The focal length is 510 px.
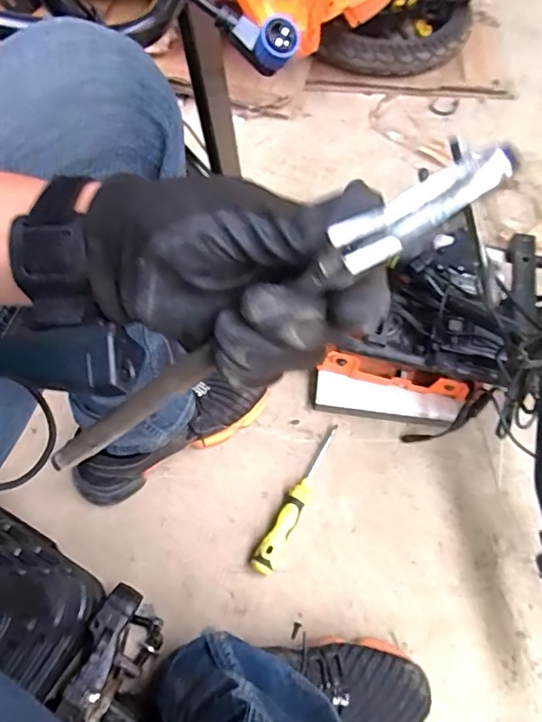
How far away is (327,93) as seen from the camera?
39.70 inches

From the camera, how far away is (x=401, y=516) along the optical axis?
0.629m

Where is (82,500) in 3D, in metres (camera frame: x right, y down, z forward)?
(-0.234, 0.173, 0.634)

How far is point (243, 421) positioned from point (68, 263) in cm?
46.3

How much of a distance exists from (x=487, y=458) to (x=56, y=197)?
600 mm

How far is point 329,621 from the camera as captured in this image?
57.6 cm

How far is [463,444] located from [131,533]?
0.433 metres

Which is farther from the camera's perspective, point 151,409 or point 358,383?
point 358,383

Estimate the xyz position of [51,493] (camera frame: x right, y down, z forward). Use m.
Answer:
(-0.272, 0.165, 0.634)

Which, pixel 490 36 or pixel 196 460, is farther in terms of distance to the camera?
pixel 490 36

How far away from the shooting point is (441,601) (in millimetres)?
584

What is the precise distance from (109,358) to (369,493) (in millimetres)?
483

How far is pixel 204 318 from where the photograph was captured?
0.774ft

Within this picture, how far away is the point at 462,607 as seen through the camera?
0.582 m

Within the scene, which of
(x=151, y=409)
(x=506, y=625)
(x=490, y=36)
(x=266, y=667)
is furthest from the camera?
(x=490, y=36)

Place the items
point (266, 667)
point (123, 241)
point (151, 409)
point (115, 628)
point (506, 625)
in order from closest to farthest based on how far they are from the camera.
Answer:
point (123, 241)
point (151, 409)
point (266, 667)
point (115, 628)
point (506, 625)

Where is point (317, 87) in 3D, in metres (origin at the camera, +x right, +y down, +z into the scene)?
(0.093, -0.545, 1.018)

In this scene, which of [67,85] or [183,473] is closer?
[67,85]

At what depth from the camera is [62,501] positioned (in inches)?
24.88

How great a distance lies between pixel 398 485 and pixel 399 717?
0.245 meters

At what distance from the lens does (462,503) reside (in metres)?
0.633

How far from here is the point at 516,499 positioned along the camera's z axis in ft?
2.079

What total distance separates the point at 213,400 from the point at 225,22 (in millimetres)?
393
